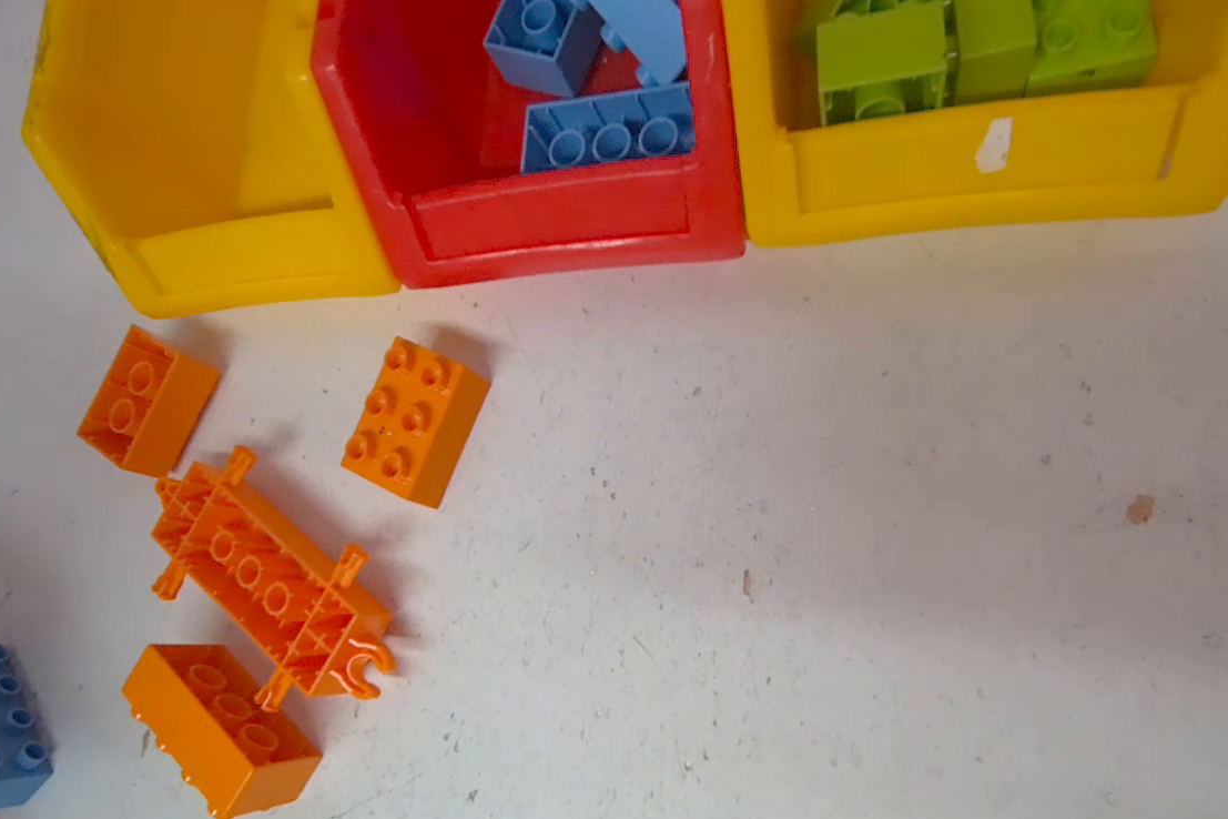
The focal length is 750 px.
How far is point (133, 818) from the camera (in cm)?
29.1
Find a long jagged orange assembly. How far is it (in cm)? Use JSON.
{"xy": [292, 596], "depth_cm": 25.7}
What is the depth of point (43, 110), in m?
0.26
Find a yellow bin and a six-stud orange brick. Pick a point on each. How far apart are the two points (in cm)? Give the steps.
Yellow bin: pixel (1113, 152), depth ≈ 18.4 cm
Six-stud orange brick: pixel (410, 434), depth ≈ 25.4 cm
Offset in the image plane ≈ 20.5 cm
Depth offset = 25.4 - 18.4 = 7.0 cm
Distance = √(offset in the image plane² + depth offset²) = √(20.5² + 7.0²) = 21.7 cm
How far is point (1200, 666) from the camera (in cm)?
19.3
